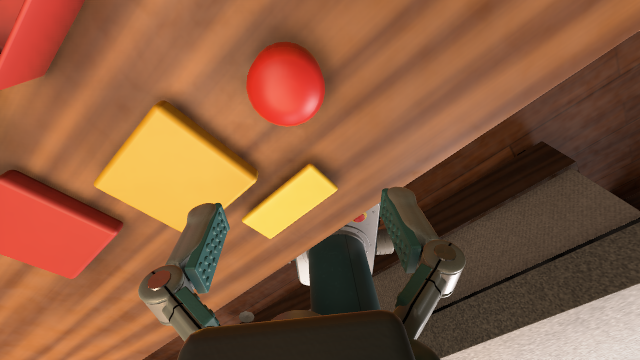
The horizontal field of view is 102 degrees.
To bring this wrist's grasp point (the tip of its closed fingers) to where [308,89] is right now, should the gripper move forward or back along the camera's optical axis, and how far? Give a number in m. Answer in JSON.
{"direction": "forward", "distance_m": 0.099}

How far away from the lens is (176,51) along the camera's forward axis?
228 mm

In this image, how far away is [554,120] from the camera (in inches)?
44.23

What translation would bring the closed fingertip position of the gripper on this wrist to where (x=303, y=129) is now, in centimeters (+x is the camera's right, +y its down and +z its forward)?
(-1.0, -6.7, 16.1)

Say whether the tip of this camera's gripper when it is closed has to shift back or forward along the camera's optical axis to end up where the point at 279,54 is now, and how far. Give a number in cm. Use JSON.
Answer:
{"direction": "forward", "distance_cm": 8.6}

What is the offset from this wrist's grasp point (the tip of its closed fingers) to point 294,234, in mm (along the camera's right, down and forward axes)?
(-29, 66, 254)

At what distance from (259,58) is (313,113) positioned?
63mm

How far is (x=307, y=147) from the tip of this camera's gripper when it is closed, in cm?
18.0

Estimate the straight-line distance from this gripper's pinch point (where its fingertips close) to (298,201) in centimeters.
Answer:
19.4

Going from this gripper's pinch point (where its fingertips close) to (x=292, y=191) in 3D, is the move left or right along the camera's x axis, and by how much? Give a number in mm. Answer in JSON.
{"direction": "left", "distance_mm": 25}

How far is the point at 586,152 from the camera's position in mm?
1239

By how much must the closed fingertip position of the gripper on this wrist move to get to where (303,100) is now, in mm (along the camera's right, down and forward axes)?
(-7, -80, 103)

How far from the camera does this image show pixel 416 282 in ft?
0.256

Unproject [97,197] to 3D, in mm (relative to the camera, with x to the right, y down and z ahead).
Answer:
(-264, 21, 310)

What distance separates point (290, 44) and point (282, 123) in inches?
2.60

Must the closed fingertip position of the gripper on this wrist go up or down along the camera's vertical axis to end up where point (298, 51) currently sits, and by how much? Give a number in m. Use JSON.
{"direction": "up", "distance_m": 0.115}

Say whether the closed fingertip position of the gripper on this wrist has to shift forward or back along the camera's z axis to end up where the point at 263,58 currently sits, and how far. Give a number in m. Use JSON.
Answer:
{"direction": "forward", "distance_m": 0.088}

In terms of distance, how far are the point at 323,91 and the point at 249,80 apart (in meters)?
0.063

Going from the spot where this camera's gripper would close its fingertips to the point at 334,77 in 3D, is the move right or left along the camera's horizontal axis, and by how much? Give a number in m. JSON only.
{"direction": "right", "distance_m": 0.021}

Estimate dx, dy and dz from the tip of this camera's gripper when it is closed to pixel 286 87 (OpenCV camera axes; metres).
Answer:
(-0.020, -0.088, 0.095)
